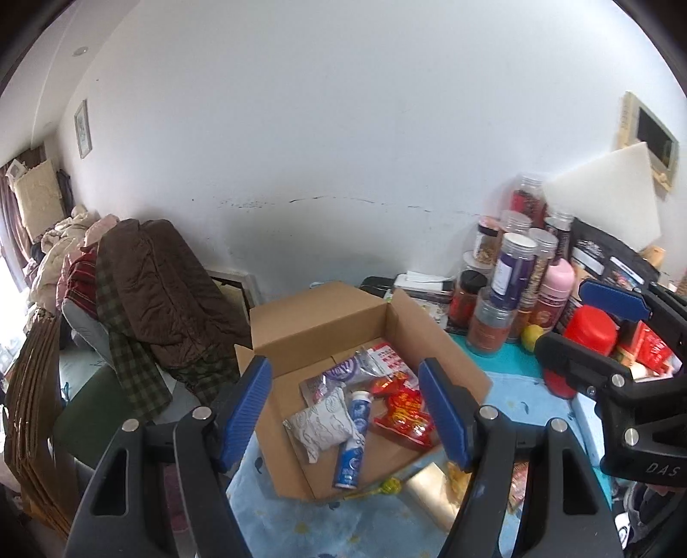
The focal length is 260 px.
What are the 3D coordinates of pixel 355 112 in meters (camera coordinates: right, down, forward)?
(0.028, -0.386, 0.476)

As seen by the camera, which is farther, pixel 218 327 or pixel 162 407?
pixel 218 327

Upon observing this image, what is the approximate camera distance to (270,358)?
0.395 meters

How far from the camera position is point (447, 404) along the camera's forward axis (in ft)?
0.262

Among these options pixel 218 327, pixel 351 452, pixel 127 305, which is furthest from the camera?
pixel 218 327

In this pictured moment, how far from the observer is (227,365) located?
2.533 feet

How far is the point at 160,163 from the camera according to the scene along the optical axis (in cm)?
75.1

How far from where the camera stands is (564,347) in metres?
0.084

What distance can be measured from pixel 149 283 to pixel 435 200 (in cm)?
75.9

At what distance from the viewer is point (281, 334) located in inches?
15.59

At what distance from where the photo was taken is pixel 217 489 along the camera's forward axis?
0.044 m

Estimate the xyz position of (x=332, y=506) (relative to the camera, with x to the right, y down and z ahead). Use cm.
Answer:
(-1.3, 28.3, 25.9)

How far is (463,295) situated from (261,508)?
1.651 ft

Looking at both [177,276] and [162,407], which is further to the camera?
[177,276]

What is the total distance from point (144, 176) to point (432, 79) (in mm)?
1133

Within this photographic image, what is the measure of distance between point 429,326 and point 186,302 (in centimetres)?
70.3

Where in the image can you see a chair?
(93,415)

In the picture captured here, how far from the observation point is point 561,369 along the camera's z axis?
0.081 m
